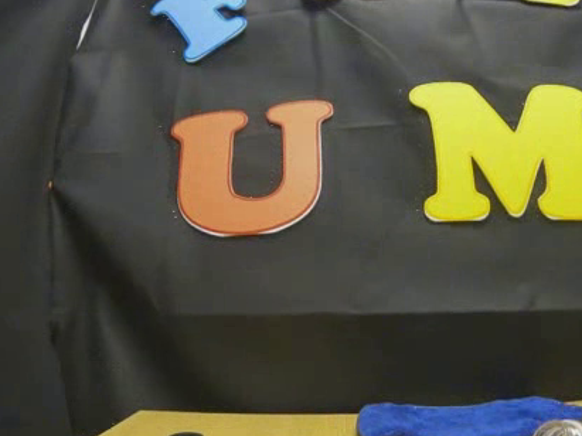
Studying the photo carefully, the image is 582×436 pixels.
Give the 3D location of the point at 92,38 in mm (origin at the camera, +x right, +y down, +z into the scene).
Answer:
(-462, -540, 970)

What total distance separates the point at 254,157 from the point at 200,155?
0.11 metres

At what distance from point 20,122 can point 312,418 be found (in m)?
0.84

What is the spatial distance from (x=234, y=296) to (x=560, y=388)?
562 mm

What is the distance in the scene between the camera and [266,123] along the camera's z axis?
2.714ft

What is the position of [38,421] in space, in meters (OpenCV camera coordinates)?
(-0.466, 0.391, 0.650)

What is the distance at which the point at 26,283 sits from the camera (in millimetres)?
726

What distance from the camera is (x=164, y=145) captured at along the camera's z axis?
2.834 feet

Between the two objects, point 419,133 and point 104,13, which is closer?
point 419,133

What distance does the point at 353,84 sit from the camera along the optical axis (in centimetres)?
81.5

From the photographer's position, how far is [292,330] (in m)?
0.68

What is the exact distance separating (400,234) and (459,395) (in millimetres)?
299

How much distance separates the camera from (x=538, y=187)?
666 millimetres

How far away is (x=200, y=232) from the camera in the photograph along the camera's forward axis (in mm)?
774

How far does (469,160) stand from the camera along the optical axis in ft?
2.31

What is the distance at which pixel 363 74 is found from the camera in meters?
0.81

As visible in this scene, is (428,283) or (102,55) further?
(102,55)

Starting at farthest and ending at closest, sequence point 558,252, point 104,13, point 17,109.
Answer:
point 104,13, point 17,109, point 558,252

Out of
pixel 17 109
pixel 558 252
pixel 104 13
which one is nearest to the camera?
pixel 558 252

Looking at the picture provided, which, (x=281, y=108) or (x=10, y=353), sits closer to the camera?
(x=10, y=353)

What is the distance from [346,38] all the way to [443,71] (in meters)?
0.21

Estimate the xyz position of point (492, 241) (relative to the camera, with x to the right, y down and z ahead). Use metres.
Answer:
(0.312, 0.025, 0.659)

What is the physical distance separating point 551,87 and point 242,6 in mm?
668
